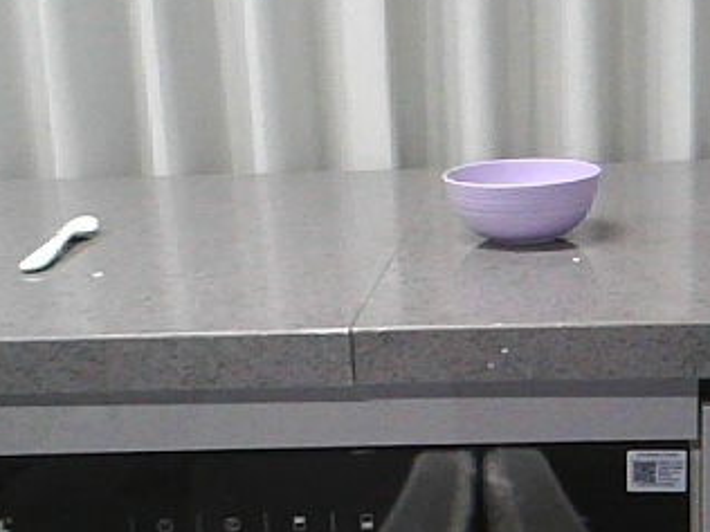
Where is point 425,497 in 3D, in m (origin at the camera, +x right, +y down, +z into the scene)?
(0.006, 0.020, 0.098)

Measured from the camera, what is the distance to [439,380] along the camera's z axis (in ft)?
2.430

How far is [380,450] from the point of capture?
0.769 metres

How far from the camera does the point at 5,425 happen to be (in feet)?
2.641

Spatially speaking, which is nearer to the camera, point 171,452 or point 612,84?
point 171,452

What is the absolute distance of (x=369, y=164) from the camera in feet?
4.527

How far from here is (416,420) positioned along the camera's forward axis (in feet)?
2.483

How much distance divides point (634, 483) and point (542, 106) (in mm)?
689

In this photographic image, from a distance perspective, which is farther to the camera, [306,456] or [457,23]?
[457,23]

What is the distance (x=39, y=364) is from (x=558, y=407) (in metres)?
0.348

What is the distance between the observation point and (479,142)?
1363 millimetres

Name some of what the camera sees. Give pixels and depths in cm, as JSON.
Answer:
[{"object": "bowl", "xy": [520, 200], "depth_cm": 89.0}]

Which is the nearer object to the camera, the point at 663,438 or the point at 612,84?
the point at 663,438

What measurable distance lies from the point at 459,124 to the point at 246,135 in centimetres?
26.5

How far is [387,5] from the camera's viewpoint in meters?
1.316

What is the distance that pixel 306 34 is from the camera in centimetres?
138.1

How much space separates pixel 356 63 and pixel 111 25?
0.312 meters

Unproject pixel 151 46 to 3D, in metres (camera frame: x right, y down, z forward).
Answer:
(-0.242, -0.266, 1.383)
